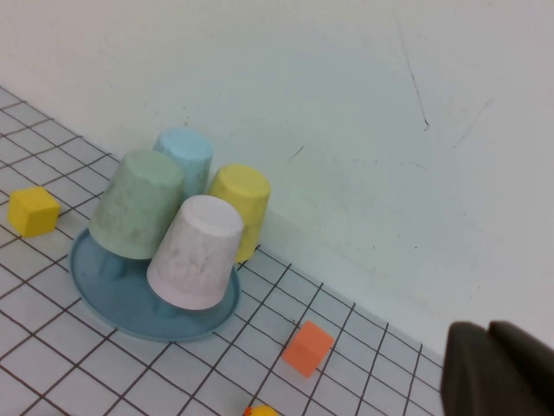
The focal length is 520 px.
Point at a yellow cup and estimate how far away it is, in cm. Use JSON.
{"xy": [239, 184], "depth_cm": 45.1}
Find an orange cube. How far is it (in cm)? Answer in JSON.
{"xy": [308, 347], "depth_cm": 46.5}
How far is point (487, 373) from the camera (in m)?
0.089
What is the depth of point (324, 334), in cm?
48.2
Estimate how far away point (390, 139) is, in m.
0.487
